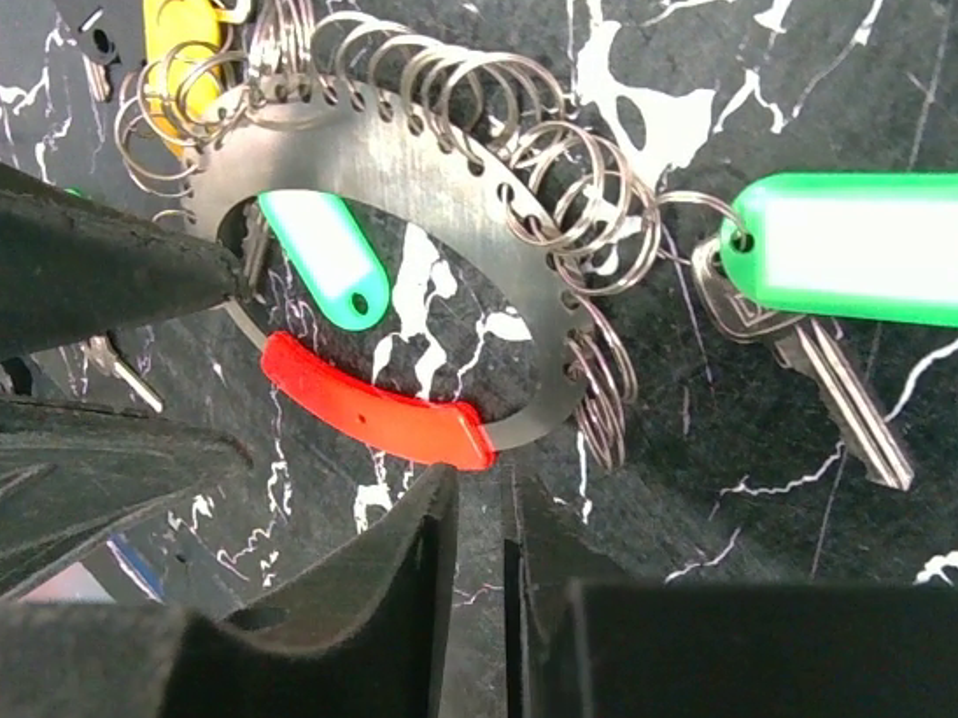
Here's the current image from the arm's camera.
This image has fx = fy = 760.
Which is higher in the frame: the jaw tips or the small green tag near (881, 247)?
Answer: the small green tag near (881, 247)
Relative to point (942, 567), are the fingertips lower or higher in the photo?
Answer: higher
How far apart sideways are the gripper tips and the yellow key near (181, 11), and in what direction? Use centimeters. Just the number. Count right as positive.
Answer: -7.2
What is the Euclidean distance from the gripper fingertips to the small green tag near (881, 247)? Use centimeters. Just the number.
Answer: 8.2
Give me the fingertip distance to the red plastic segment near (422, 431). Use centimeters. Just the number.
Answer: 4.4
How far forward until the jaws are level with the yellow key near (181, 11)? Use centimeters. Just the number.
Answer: 10.6
